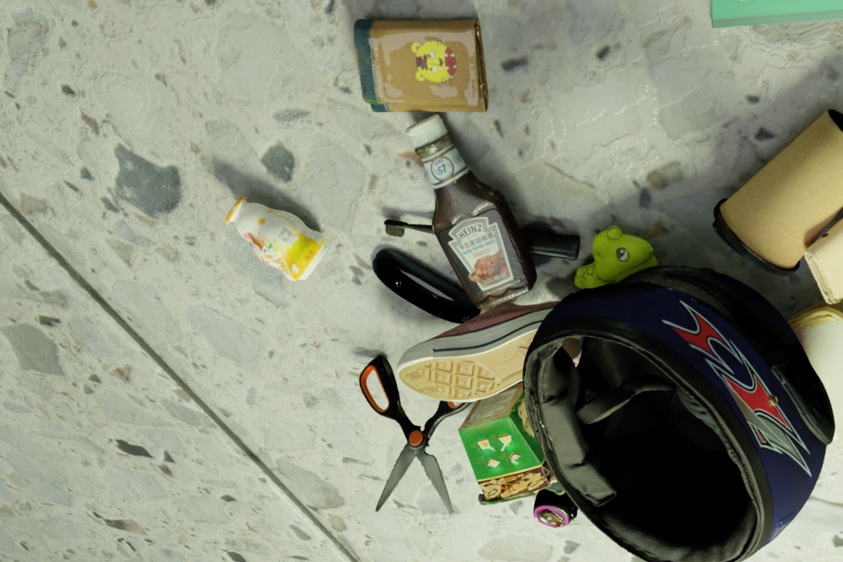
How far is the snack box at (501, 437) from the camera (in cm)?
104.5
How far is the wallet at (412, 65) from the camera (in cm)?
77.8
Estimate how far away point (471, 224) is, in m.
0.82
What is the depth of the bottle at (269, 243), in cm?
94.6
